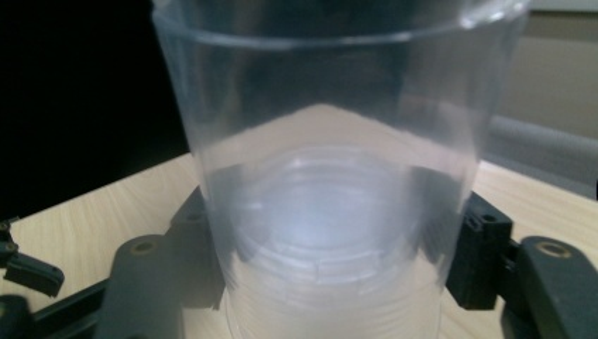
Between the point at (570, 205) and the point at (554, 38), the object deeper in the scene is the point at (554, 38).
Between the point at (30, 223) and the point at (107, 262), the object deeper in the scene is the point at (30, 223).
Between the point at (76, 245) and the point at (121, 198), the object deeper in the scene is the point at (121, 198).
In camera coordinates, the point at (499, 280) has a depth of 7 centimetres.
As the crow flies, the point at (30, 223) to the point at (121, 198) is 11 centimetres.
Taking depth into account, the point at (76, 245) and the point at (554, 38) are 161 centimetres apart.
